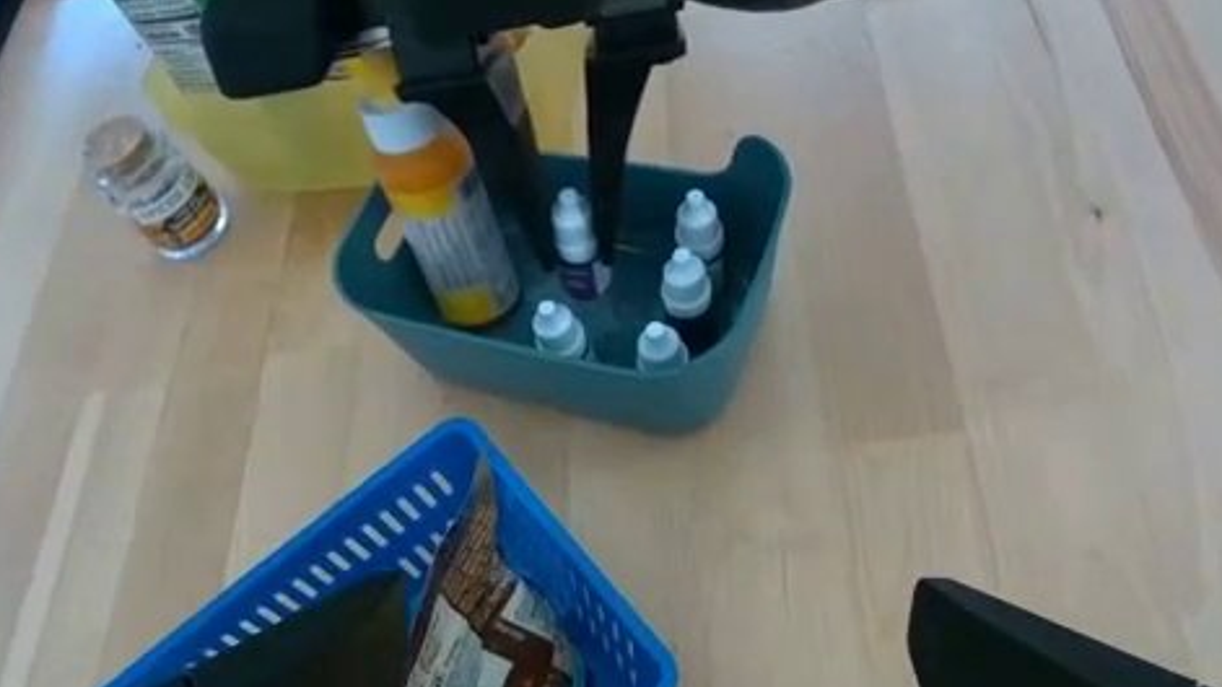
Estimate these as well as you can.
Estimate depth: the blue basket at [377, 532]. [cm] 27.9 cm
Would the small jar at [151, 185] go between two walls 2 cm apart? no
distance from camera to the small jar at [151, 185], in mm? 383 mm
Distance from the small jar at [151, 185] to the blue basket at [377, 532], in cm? 22.5 cm
